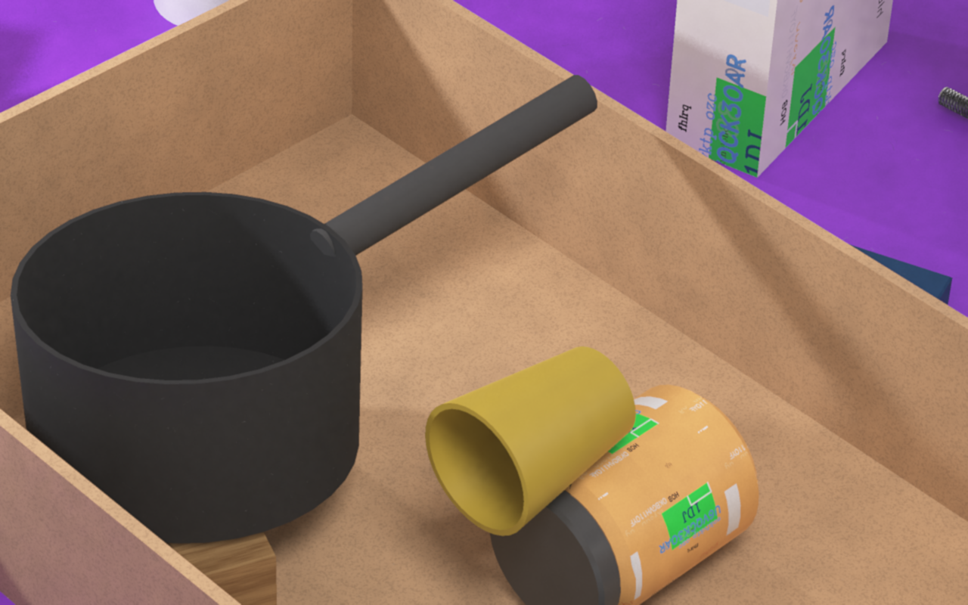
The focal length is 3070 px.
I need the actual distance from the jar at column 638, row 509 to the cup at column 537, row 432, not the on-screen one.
0.08 m
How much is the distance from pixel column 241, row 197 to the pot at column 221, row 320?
0.08 m
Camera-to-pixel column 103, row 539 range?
1.40 m
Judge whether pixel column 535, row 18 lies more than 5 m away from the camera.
nope
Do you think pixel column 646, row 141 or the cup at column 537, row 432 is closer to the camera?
the cup at column 537, row 432
